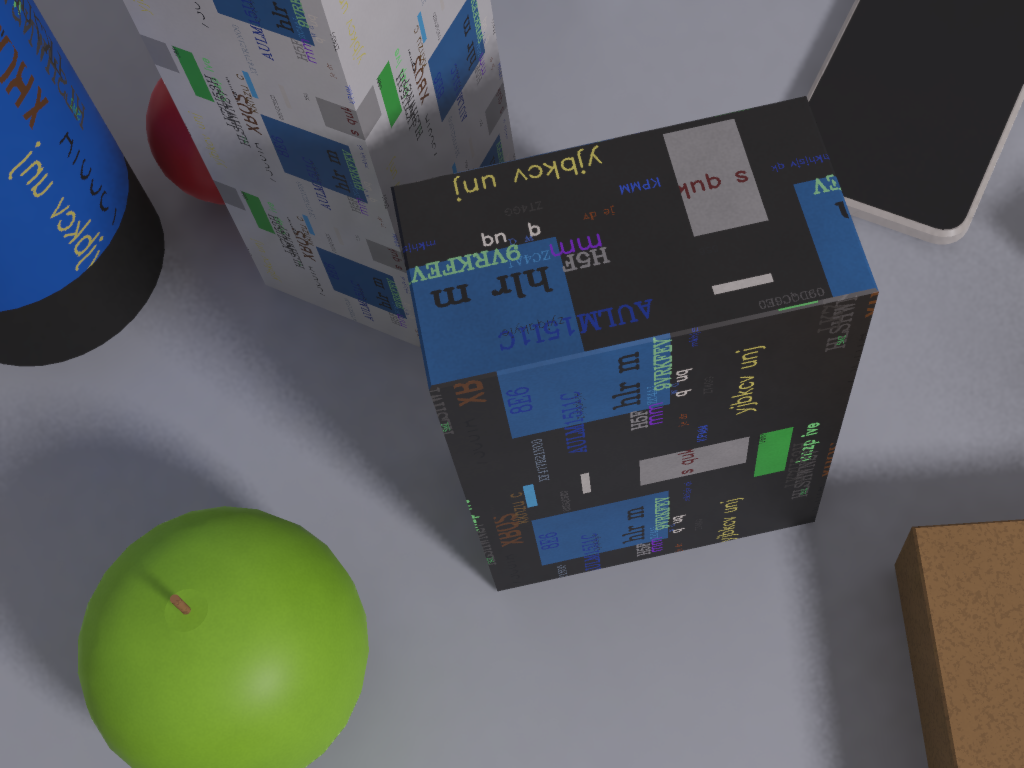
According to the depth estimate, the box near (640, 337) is 31.6 cm from the camera.
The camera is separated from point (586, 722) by 42.8 cm.
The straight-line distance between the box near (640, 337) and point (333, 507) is 18.4 cm.
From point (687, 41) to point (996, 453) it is 20.1 cm.
